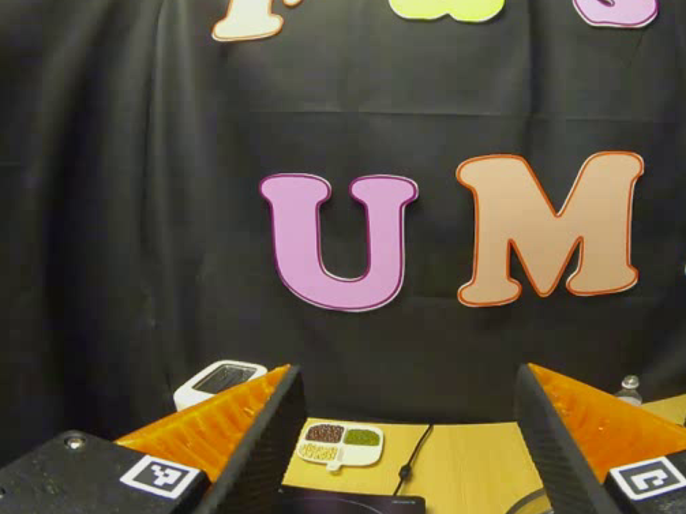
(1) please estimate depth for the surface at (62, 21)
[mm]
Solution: 615 millimeters
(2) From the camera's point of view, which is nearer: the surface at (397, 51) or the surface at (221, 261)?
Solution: The surface at (397, 51)
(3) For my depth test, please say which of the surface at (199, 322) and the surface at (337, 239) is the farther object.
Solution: The surface at (199, 322)
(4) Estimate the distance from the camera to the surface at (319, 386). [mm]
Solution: 873 millimeters
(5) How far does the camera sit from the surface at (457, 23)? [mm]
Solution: 652 millimeters
